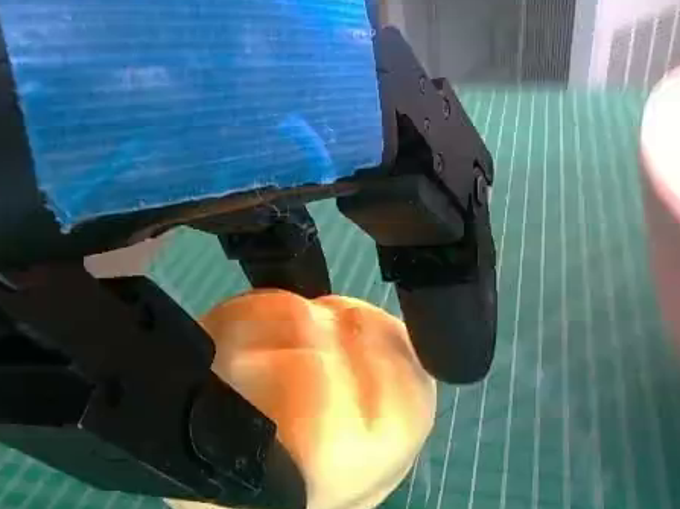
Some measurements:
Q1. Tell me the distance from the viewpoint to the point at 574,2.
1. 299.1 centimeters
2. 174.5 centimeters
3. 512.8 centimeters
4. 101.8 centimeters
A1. 4. 101.8 centimeters

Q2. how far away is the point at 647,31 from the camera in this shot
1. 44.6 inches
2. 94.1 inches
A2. 1. 44.6 inches

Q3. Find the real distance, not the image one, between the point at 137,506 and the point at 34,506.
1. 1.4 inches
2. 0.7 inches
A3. 1. 1.4 inches

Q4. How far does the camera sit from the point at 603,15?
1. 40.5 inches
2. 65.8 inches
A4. 1. 40.5 inches

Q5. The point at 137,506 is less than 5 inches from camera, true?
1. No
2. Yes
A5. 1. No

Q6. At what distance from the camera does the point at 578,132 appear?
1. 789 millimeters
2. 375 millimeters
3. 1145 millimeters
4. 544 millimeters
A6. 2. 375 millimeters

